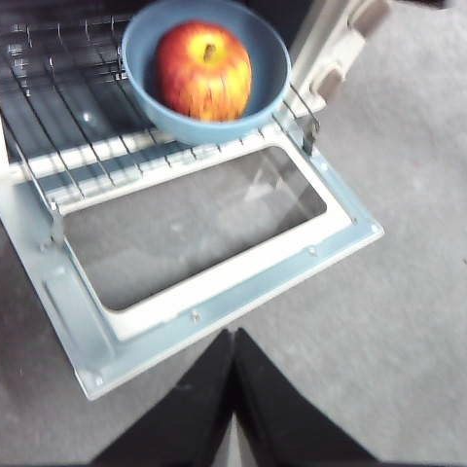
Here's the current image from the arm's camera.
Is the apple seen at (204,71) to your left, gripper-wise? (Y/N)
Y.

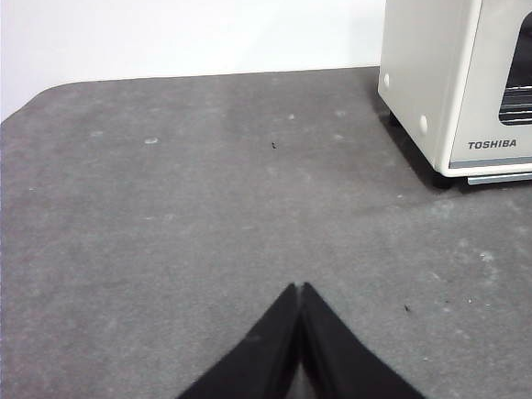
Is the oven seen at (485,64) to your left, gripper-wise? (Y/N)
N.

